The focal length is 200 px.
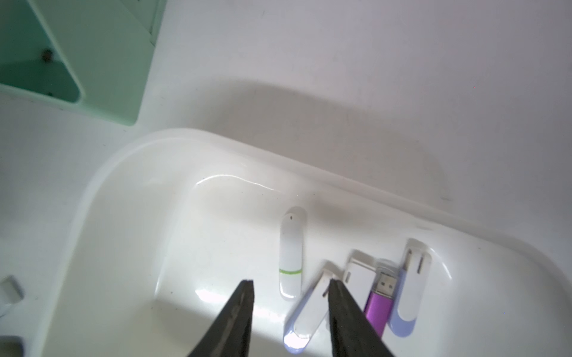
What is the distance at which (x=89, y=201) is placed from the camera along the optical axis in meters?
0.097

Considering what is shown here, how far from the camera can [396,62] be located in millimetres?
157

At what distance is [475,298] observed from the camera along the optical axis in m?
0.151

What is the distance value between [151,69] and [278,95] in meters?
0.099

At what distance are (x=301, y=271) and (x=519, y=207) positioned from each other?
0.173 metres

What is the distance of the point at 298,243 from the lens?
0.489ft

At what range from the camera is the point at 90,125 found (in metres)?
0.152

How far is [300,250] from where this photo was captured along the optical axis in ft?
0.489

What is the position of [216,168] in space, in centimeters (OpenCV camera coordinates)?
(-5.2, -0.6, 15.1)

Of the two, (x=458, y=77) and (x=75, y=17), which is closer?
(x=75, y=17)

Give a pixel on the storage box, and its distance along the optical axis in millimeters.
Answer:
(123, 232), 121 millimeters

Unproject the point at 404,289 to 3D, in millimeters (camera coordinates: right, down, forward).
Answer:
(87, 77, 147)

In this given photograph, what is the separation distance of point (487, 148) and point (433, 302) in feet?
0.388

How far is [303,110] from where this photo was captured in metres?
0.154

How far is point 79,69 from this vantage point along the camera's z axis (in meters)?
0.115

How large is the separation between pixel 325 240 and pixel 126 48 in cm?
19.2

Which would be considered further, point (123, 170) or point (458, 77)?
point (458, 77)
